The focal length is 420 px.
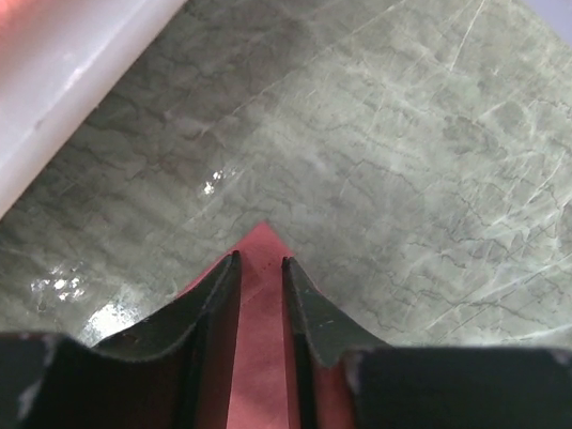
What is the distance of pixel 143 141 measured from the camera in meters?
0.15

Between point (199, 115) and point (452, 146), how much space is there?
0.10 metres

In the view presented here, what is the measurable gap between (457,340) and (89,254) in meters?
0.15

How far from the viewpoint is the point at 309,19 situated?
0.517 ft

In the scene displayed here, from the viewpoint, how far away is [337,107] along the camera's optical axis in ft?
0.53

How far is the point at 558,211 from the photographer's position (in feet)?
0.56

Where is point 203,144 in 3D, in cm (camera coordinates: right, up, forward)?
(-3.1, 2.6, 15.6)

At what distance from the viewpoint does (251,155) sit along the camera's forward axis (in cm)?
15.8

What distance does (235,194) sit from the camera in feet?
0.52

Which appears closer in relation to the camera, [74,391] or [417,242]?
[74,391]

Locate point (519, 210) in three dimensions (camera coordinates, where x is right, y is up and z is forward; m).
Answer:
(0.093, 0.002, 0.169)

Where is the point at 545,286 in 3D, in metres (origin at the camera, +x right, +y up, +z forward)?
(0.106, -0.029, 0.171)

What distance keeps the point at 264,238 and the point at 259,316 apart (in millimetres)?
30

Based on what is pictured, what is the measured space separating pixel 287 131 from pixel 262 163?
0.01 metres

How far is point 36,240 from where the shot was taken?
0.499 feet

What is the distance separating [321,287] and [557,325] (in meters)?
0.10

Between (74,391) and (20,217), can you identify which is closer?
(74,391)

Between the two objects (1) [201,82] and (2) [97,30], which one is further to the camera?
(1) [201,82]

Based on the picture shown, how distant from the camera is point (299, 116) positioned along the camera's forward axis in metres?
0.16

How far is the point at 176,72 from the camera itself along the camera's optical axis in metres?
0.15

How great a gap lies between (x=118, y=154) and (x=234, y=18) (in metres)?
0.07
